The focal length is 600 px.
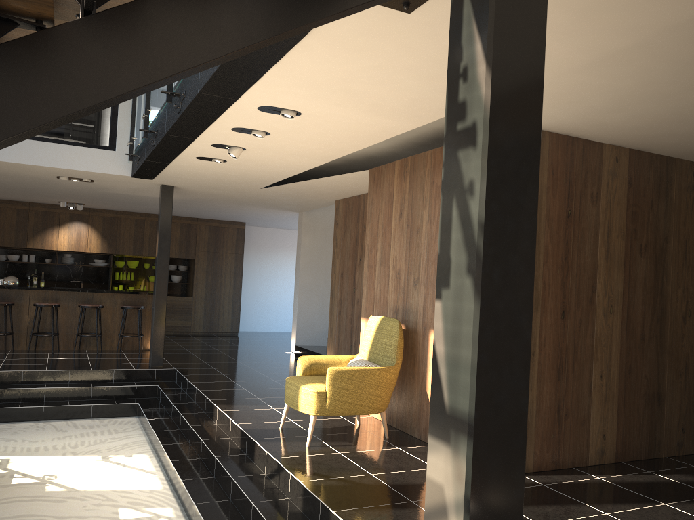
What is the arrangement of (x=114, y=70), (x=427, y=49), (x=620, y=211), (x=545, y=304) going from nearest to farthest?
(x=114, y=70) → (x=427, y=49) → (x=545, y=304) → (x=620, y=211)

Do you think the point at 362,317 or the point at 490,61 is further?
the point at 362,317

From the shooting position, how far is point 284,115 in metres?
4.65

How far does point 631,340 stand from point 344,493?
2.87m

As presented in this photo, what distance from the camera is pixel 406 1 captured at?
2.68 metres

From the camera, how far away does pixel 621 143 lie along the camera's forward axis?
5031 millimetres

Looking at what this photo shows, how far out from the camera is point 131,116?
24.7 ft

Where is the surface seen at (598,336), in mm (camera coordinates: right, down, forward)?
(2091, 572, 5004)

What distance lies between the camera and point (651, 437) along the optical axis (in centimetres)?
529

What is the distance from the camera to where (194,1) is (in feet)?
6.75

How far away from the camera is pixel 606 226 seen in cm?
505

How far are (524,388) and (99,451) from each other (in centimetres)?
609

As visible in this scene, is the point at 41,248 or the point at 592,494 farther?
the point at 41,248

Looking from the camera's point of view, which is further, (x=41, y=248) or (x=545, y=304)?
(x=41, y=248)

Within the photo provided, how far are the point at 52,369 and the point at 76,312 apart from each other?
2.17 meters

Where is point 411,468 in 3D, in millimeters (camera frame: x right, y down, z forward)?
(493, 1547, 4629)

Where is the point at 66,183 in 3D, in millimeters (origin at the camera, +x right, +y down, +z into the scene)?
(-4320, -1313, 9263)

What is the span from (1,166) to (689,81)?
8022 millimetres

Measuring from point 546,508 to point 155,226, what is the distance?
11364mm

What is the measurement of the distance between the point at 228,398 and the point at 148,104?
10.9 feet

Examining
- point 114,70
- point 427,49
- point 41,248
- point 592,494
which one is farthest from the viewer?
point 41,248

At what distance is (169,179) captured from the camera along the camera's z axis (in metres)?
8.30

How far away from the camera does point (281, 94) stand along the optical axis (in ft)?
13.7
